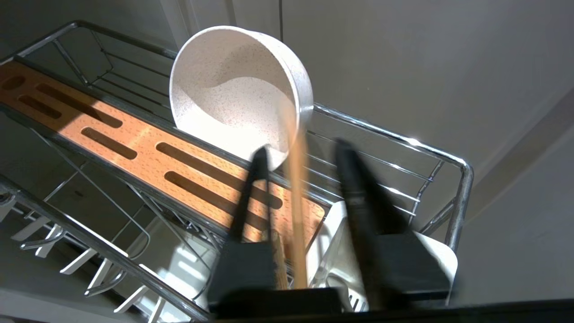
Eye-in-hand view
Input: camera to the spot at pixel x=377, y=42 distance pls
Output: The camera is 11.5 in from the spot at pixel x=377, y=42.
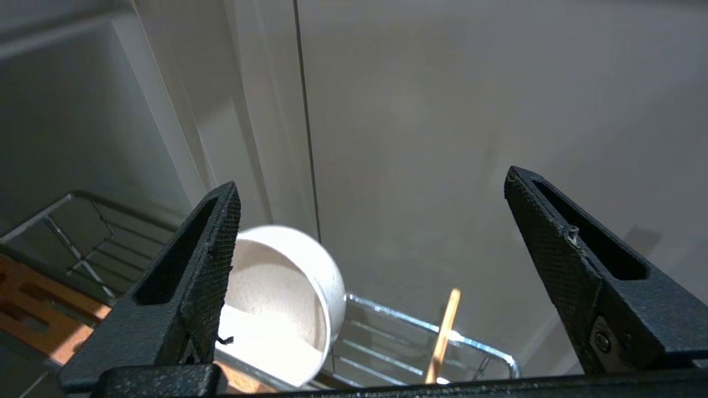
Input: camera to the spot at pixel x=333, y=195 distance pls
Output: The camera is 14.9 in from the spot at pixel x=333, y=195.
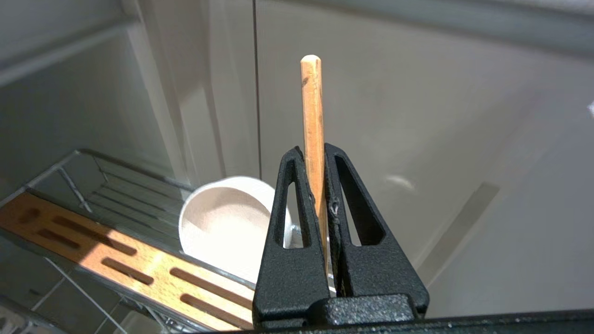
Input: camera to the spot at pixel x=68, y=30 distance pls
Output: The camera is 9.5 in from the spot at pixel x=68, y=30.
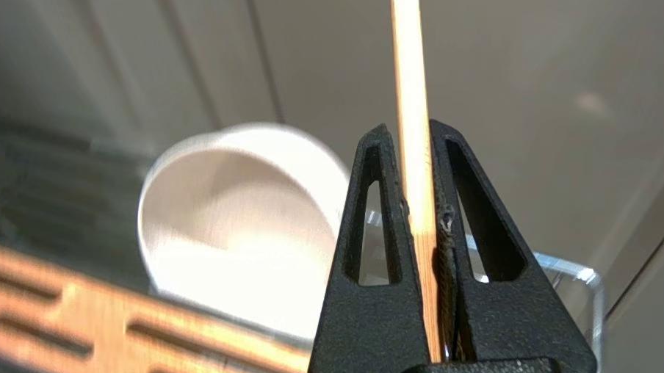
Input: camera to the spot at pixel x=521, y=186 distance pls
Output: The camera is 14.5 in from the spot at pixel x=521, y=186.
